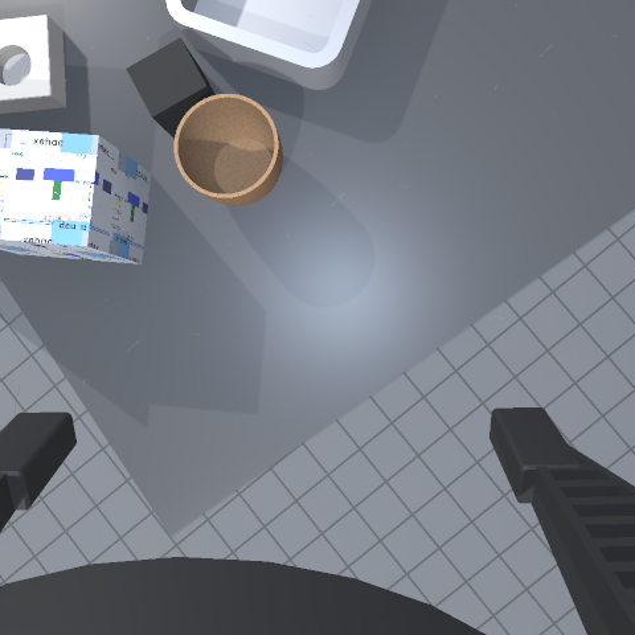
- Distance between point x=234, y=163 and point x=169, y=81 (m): 0.06 meters
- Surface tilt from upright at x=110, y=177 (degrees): 0°
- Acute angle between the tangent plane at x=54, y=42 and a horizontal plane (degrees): 89°
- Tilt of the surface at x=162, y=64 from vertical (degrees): 90°
